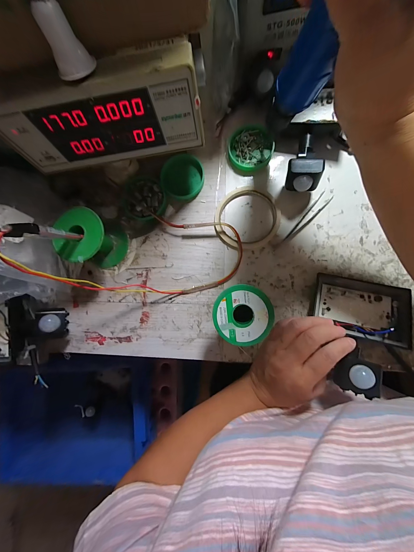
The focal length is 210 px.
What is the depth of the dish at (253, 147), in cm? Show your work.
Opposite edges: (249, 125), (249, 175)
Real span ~ 7.3 cm
Span in the image = 175 - 125 = 50 px
Depth = focal length * real span / span in the image = 210 * 7.3 / 50 = 30.7 cm
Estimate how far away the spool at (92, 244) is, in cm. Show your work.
Opposite edges: (52, 241), (129, 241)
Real span ~ 10.7 cm
Span in the image = 129 - 52 = 77 px
Depth = focal length * real span / span in the image = 210 * 10.7 / 77 = 29.2 cm
